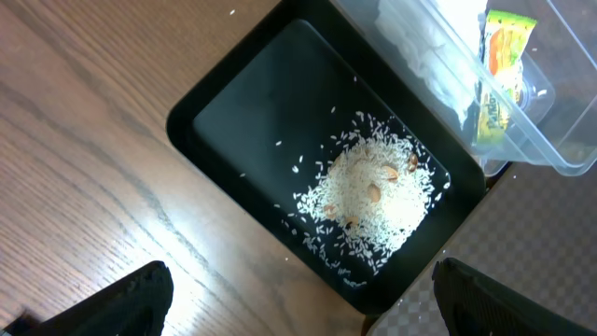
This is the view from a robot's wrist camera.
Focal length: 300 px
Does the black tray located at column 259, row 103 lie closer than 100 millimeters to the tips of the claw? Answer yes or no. No.
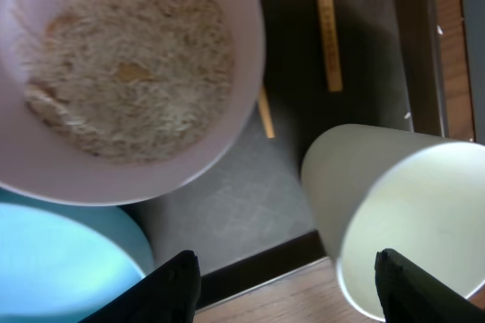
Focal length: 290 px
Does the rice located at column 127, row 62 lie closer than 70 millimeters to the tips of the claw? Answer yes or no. No.
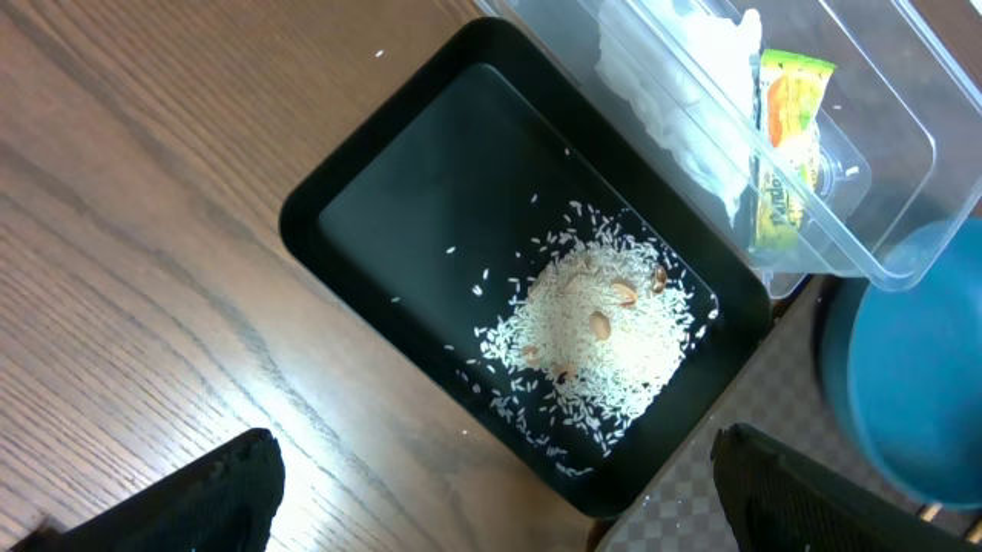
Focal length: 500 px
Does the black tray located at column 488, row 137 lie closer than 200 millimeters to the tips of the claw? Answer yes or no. No.
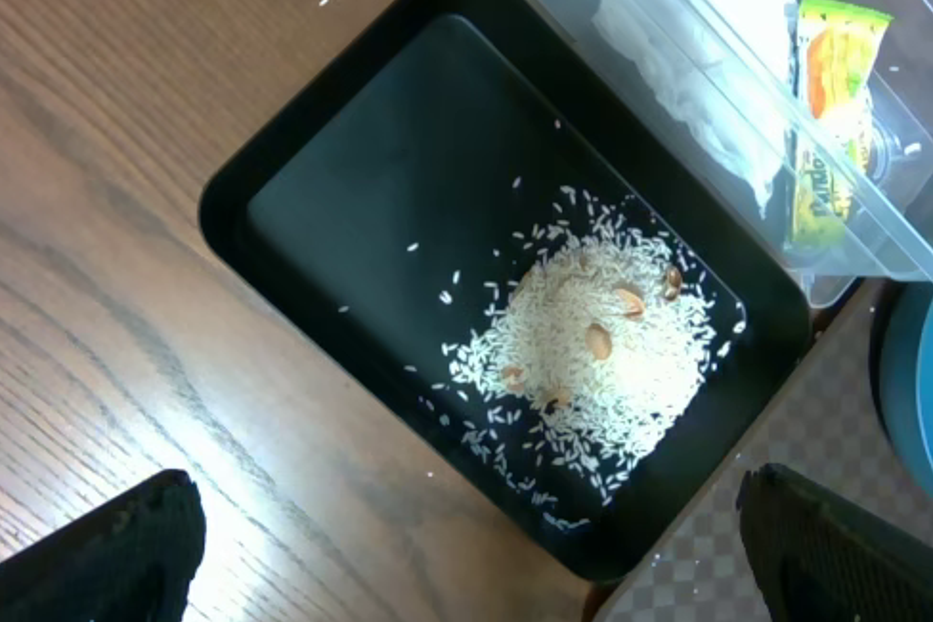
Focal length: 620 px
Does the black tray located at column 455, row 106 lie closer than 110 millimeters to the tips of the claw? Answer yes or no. No.
